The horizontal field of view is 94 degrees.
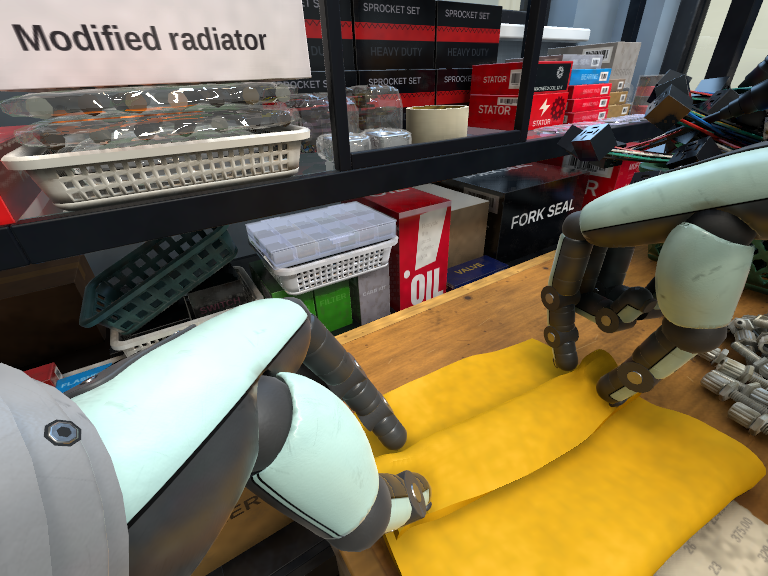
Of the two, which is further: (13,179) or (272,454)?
(13,179)

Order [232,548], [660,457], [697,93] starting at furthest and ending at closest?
[232,548] → [697,93] → [660,457]

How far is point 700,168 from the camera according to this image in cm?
14.7

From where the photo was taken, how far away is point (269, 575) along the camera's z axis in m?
0.481

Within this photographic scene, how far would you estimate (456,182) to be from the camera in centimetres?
64.2

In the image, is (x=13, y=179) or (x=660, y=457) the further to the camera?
(x=13, y=179)

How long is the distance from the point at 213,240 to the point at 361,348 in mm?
193

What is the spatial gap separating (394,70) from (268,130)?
21.8cm

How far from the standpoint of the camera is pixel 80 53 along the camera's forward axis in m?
0.197

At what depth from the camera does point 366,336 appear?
29.1 cm

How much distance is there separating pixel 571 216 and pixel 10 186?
320 mm

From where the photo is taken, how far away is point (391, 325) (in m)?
0.303

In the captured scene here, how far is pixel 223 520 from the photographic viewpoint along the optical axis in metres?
0.064

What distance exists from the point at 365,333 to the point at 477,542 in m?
0.170

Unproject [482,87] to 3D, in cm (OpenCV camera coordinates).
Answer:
(13.6, -27.7, 49.6)

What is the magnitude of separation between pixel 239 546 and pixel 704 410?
55.9cm

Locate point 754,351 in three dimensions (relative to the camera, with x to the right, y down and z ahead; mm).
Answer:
(257, 44, 249)

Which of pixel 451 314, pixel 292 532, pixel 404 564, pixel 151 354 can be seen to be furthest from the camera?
pixel 292 532

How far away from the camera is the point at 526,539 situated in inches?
5.87

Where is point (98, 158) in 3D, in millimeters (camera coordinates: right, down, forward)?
(-161, -73, 202)

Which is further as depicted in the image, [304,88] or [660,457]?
[304,88]

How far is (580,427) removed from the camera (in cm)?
18.7

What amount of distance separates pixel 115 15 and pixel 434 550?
312 mm
